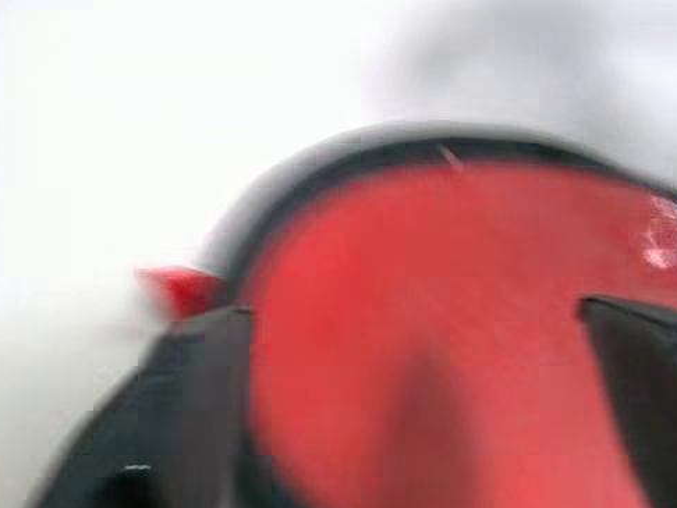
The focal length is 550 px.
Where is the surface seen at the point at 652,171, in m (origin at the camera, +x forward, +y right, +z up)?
(0.208, 0.122, 0.032)

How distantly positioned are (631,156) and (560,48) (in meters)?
0.083

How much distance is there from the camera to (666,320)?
0.078 meters

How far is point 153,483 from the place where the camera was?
61 mm

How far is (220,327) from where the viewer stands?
88mm

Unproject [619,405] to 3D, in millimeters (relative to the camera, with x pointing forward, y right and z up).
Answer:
(89, 47, -25)

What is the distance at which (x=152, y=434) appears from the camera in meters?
0.064

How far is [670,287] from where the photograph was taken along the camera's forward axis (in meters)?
0.179

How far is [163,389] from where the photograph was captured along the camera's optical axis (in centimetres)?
7.0

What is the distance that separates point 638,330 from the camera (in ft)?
0.270

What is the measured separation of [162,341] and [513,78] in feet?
0.732

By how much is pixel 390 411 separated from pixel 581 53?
8.46 inches

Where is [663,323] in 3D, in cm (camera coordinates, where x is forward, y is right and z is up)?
(7.7, 4.7, -1.0)

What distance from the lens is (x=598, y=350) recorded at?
0.099m

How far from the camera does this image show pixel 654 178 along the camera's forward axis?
0.205m
